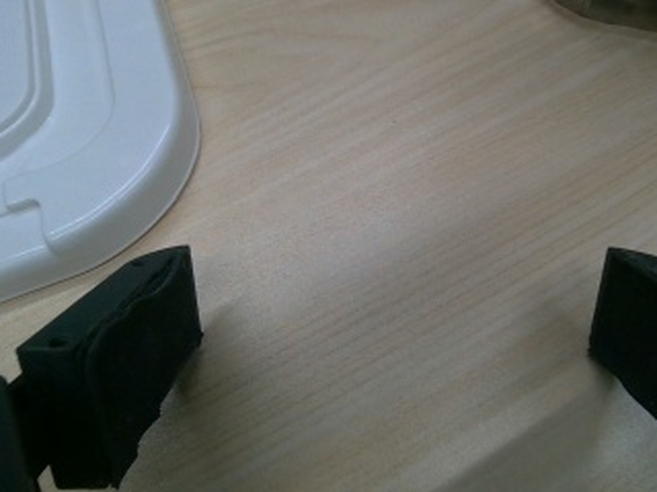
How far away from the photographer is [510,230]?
0.111 metres

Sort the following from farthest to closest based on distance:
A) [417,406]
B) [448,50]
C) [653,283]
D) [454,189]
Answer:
[448,50] → [454,189] → [417,406] → [653,283]

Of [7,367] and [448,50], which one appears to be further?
[448,50]

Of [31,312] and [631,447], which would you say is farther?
[31,312]

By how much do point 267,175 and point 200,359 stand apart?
51 mm

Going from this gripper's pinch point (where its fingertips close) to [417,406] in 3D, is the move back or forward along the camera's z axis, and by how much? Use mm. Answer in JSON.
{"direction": "back", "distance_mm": 19}

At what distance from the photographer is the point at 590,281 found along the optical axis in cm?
10.3

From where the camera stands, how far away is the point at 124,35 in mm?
133

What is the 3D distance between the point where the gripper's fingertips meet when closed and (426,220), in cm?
1.7

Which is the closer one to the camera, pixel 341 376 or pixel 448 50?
pixel 341 376

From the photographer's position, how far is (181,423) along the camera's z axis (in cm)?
9.6

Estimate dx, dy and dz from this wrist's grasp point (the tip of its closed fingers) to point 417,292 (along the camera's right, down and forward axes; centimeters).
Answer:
(0.5, 0.3, -0.8)

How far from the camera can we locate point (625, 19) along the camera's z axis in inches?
5.55

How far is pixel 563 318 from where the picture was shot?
10.0cm

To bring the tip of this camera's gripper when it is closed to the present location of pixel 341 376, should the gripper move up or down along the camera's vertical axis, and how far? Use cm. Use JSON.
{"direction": "down", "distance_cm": 2.1}

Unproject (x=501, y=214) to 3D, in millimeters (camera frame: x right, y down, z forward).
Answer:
(45, -8, 113)

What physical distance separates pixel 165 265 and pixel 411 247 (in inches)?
2.27

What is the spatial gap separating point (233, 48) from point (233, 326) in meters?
0.093

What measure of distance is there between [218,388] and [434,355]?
0.048 meters

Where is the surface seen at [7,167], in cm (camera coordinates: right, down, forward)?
(-8.3, -2.0, 12.0)

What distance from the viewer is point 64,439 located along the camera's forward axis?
6.1 centimetres

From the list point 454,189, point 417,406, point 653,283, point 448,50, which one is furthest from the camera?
point 448,50

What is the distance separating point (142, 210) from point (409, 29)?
0.332ft

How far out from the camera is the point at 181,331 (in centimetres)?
8.3

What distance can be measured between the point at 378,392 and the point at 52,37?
14.3 cm

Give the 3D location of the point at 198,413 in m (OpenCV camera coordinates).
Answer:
(-0.028, 0.036, 0.097)

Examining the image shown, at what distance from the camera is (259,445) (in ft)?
0.305
